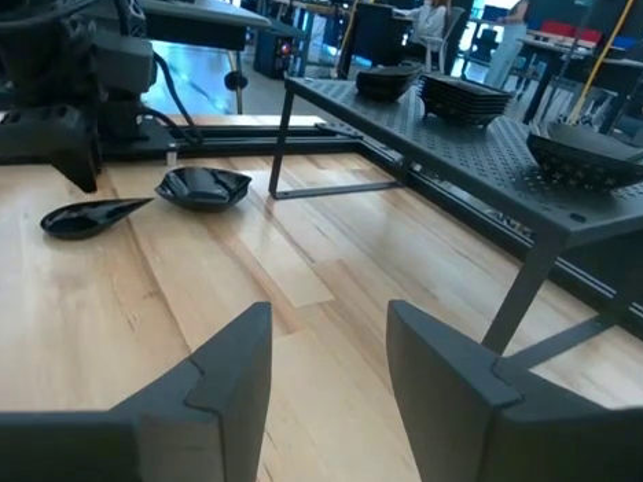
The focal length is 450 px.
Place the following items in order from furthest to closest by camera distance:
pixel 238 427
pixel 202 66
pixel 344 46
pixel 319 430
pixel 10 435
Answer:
pixel 344 46 > pixel 202 66 > pixel 319 430 > pixel 238 427 > pixel 10 435

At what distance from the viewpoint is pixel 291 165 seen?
24.73 inches

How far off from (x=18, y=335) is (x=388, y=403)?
0.807 feet

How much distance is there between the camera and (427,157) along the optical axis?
32.8 cm

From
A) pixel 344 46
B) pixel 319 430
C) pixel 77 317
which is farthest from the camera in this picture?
pixel 344 46

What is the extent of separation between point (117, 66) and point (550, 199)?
0.336 meters

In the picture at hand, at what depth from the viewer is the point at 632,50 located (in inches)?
96.69

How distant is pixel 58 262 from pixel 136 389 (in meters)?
0.149

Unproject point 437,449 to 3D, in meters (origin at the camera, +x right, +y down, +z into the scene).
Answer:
(0.020, 0.037, 0.080)

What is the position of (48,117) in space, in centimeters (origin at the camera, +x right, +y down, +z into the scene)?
(-18.3, -8.3, 28.7)

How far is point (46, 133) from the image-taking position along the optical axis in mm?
285

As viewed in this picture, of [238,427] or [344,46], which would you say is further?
[344,46]

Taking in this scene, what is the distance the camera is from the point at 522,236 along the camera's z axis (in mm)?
526

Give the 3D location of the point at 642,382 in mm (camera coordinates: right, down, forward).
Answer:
(260, 115, 378)

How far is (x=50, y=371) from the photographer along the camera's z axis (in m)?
0.259

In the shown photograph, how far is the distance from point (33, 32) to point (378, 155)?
1.655 feet

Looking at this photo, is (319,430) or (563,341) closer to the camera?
(319,430)

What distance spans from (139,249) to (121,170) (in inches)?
6.65

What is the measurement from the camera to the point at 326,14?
442.0 centimetres

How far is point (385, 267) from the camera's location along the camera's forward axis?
1.467 ft

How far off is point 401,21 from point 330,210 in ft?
13.603

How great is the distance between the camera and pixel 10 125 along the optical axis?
0.279m

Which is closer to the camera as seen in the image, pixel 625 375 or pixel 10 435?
pixel 10 435
